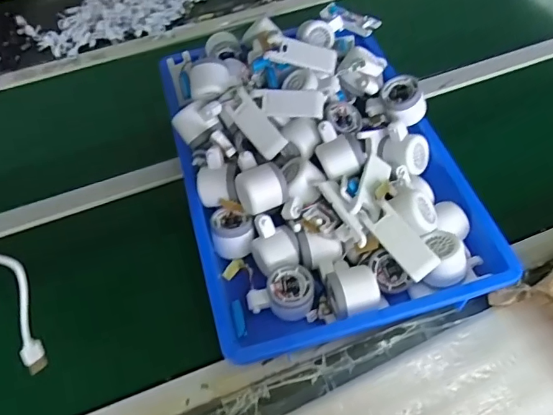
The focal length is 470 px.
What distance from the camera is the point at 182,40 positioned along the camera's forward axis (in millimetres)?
944

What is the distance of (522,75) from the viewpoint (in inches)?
72.75

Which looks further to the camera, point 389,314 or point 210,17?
point 210,17

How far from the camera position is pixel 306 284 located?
58.3 cm

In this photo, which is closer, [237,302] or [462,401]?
[462,401]

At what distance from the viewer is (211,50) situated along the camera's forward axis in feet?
2.589

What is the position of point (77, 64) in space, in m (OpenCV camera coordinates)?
(-0.396, -0.283, 0.937)

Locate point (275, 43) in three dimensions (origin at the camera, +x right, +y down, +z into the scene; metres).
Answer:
(-0.001, -0.239, 0.689)

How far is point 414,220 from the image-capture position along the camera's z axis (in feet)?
1.880

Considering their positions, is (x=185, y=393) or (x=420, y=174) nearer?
(x=185, y=393)

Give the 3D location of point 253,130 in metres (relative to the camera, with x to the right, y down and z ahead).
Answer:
(-0.032, -0.107, 0.655)

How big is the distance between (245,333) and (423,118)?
1.308 ft

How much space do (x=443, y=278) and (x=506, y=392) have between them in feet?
0.474

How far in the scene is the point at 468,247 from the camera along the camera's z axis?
62.4 centimetres

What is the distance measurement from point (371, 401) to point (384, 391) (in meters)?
0.019

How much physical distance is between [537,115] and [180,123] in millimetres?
1675

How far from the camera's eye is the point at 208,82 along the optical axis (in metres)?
0.691

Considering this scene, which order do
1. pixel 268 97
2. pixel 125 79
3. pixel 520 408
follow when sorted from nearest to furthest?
pixel 520 408, pixel 268 97, pixel 125 79

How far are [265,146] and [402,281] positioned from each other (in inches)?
10.12

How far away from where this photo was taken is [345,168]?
2.048ft

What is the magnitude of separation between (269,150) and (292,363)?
0.930 ft

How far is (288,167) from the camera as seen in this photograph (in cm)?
63.8

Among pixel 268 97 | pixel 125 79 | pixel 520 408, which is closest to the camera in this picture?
pixel 520 408
